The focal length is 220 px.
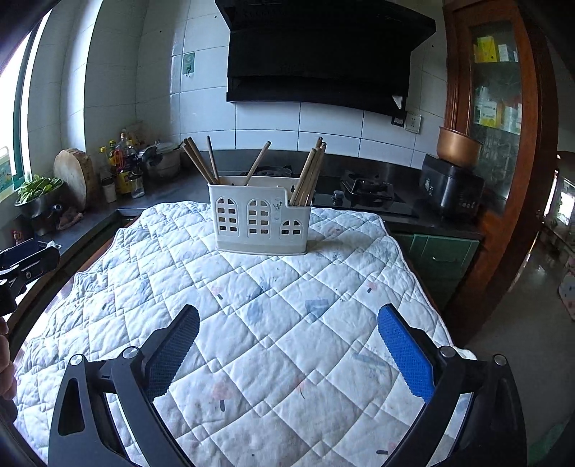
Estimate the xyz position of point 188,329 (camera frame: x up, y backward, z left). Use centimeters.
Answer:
(-4.2, -9.7, 4.8)

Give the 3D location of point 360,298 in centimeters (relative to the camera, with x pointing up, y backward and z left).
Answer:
(-9.1, -35.2, -12.6)

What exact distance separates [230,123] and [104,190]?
712 millimetres

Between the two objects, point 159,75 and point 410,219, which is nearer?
point 410,219

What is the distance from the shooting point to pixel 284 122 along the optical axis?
1004mm

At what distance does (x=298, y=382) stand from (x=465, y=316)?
108.8 cm

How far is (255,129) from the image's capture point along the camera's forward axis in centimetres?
102.9

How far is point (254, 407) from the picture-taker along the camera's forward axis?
195mm

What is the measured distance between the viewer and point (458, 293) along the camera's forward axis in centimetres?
84.3

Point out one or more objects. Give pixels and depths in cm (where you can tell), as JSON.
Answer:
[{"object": "black cooker", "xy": [449, 186], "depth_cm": 69.0}, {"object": "white plastic utensil holder", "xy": [261, 216], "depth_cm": 40.5}, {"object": "quilted white cloth", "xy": [252, 305], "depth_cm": 32.8}, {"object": "gas hob", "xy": [366, 194], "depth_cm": 86.1}, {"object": "wooden cabinet", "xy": [503, 108]}]

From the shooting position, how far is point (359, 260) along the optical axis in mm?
443

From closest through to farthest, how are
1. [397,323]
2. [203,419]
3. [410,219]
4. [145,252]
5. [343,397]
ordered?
[397,323] < [203,419] < [343,397] < [145,252] < [410,219]

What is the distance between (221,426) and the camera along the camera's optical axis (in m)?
0.17

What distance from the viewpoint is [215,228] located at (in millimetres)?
430

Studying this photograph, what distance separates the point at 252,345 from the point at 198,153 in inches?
12.61

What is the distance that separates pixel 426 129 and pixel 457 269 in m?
0.79

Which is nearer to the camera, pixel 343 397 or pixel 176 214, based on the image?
pixel 343 397

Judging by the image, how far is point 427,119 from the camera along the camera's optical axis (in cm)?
91.4
